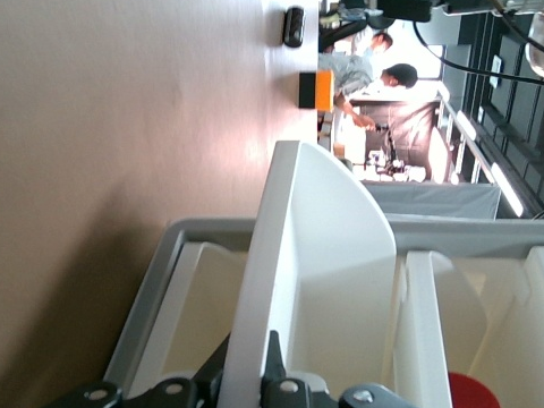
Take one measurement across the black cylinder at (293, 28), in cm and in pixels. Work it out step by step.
Physical span ≈ 6.8 cm
Endpoints: (292, 47), (295, 6)
Apparent span = √((295 - 292)² + (47 - 6)²) = 41 px
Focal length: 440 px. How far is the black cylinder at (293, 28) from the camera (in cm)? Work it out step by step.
Distance from the camera = focal length × physical span / apparent span = 440 × 6.8 / 41 = 73.0 cm
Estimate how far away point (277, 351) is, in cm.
14.1
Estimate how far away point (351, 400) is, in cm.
10.8
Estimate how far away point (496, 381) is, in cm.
26.3
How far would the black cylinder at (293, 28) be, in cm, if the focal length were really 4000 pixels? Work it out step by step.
Distance from the camera = focal length × physical span / apparent span = 4000 × 6.8 / 41 = 663.4 cm
